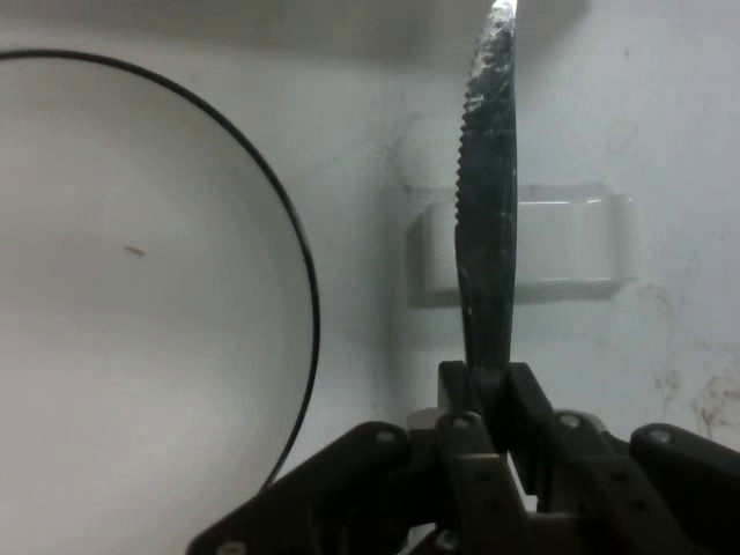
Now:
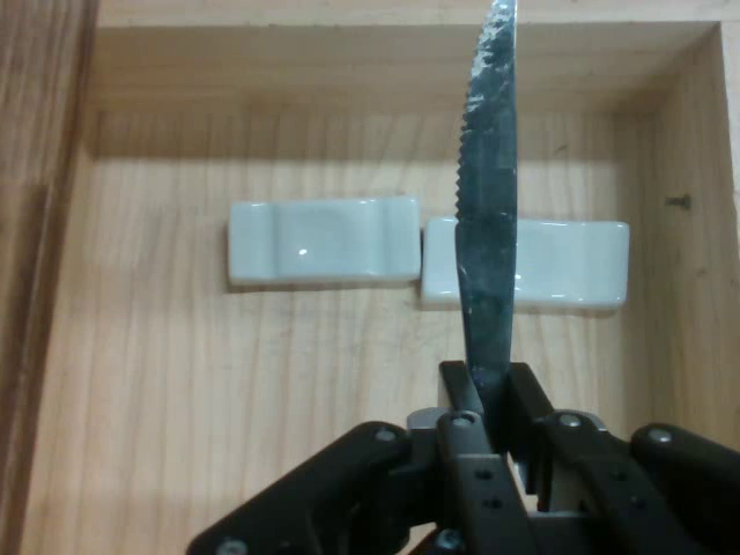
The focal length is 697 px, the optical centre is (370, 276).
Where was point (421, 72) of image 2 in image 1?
out of view
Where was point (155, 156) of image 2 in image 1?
out of view
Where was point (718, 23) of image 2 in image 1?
out of view
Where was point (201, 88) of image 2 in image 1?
out of view
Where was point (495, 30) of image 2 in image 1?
moved
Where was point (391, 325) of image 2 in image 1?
out of view
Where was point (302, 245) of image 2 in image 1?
out of view
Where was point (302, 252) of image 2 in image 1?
out of view
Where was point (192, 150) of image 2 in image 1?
out of view
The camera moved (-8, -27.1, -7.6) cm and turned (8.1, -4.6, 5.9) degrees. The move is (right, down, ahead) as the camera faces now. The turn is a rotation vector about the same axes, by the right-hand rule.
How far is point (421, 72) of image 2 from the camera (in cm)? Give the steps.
In image 1: out of view, so can't triangulate
Depth by eye ~ 36.8 cm
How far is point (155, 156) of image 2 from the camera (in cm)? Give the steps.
In image 1: out of view, so can't triangulate
Depth by eye ~ 41.7 cm
